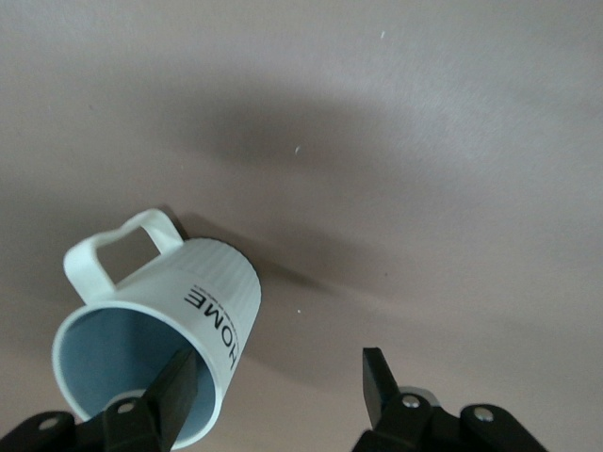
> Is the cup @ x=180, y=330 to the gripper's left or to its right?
left
